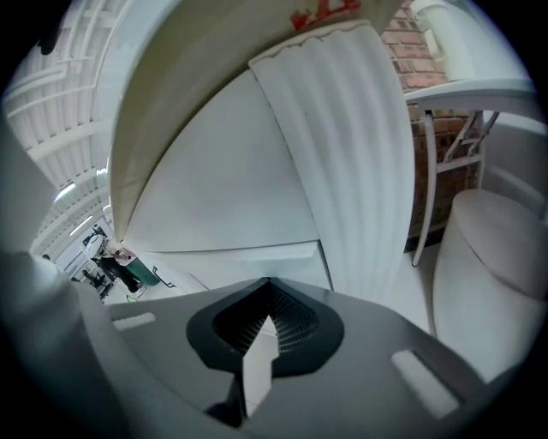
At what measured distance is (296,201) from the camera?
6.7cm

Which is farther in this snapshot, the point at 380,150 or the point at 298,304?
the point at 298,304

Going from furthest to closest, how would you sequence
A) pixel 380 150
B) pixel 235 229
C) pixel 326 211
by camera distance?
pixel 235 229 > pixel 326 211 > pixel 380 150

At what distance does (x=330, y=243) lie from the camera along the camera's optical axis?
7.5cm

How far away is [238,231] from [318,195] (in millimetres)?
75

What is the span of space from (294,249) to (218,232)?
2.78 inches

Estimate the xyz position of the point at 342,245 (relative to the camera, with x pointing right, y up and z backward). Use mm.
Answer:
(43, -19, -73)

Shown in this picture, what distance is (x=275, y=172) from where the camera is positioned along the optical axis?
6.2 cm

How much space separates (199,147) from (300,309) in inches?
4.29

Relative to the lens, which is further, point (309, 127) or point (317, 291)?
point (317, 291)

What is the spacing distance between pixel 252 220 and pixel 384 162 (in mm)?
78

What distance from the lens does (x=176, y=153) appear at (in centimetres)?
7.0

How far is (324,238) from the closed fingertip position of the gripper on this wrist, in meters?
0.06

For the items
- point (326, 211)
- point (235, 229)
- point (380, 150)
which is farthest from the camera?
point (235, 229)

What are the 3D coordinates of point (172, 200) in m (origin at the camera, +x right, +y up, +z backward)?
(-0.092, 0.014, -0.101)

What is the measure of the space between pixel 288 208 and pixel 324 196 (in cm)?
2.0

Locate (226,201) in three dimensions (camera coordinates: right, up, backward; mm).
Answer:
(-31, 9, -82)

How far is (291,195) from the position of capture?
0.217ft

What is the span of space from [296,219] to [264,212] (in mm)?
20

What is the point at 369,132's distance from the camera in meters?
0.04

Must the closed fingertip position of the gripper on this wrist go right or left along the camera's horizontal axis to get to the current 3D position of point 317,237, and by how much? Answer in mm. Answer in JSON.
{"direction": "right", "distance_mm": 34}

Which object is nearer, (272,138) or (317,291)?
(272,138)

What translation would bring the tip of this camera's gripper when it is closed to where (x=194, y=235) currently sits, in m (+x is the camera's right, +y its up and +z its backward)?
(-0.080, 0.031, -0.023)

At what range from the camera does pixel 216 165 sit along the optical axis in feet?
0.23

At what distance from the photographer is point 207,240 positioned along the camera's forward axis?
126 mm

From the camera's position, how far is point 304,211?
6.9 cm
